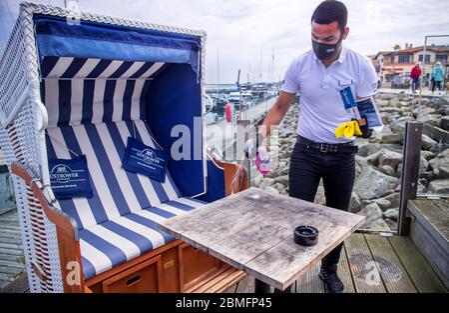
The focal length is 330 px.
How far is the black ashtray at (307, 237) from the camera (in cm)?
150.4
